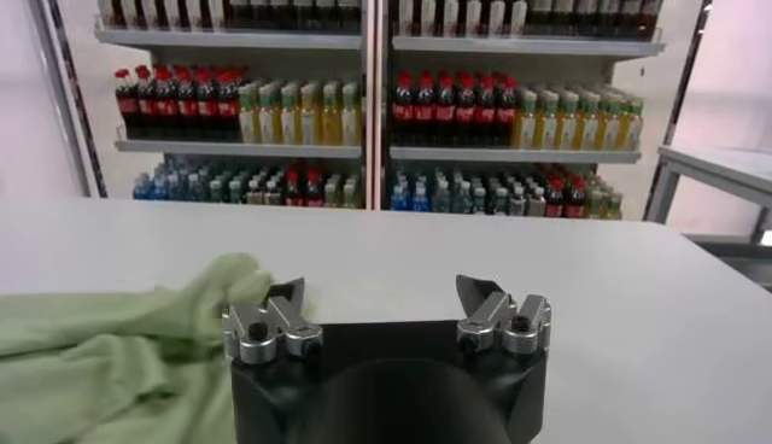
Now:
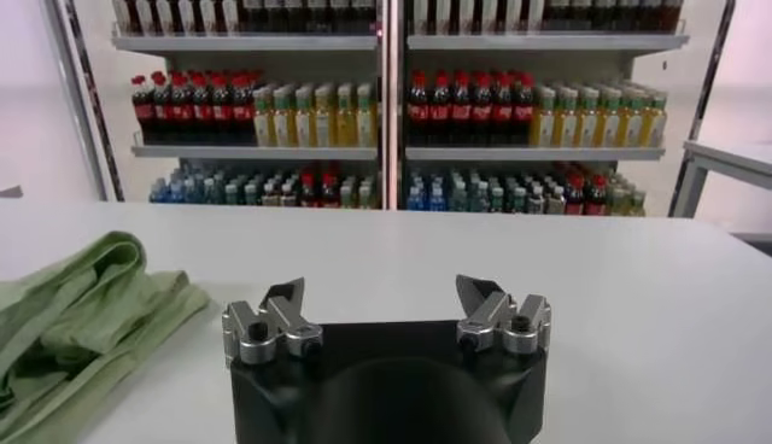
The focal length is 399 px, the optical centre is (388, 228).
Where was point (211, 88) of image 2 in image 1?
[196, 84]
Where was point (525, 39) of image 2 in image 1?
[508, 42]
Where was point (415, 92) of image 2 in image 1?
[400, 92]
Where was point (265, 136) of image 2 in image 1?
[251, 133]
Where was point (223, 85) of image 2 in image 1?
[209, 80]
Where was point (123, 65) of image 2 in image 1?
[106, 58]
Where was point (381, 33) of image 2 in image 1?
[366, 32]
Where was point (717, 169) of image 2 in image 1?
[688, 174]
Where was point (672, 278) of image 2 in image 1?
[626, 279]
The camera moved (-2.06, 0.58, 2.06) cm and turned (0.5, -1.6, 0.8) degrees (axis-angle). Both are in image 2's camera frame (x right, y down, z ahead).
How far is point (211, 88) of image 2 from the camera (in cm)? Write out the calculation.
In image 1: (196, 84)
Lens distortion: small
Corrected for the turn = (196, 84) rotated by (-0.5, 1.6, -0.8) degrees = (208, 92)
Disparity in y = 92 - 88 = 4 px, too small to triangulate
Depth by eye: about 138.2 cm
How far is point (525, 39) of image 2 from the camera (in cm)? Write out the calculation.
In image 1: (508, 42)
Lens distortion: small
Corrected for the turn = (508, 42) rotated by (-0.5, 1.6, -0.8) degrees = (517, 43)
Disparity in x = 517 - 525 = -8 px, too small to triangulate
Depth by eye: about 126.1 cm
